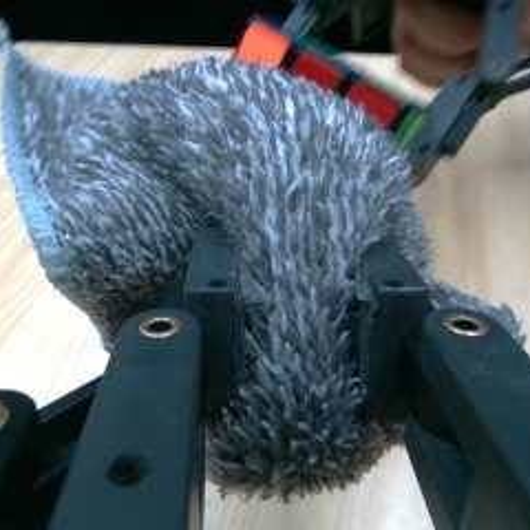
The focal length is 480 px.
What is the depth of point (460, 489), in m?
0.066
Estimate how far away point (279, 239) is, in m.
0.091
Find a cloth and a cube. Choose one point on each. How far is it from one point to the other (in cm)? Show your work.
Cloth: pixel (261, 221), depth ≈ 9.3 cm
Cube: pixel (316, 67), depth ≈ 17.6 cm
Offset across the image ≈ 6.8 cm
Depth offset = 17.6 − 9.3 = 8.3 cm
Straight-line distance = √(offset across the image² + depth offset²) = √(6.8² + 8.3²) = 10.7 cm
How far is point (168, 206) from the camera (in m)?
0.104
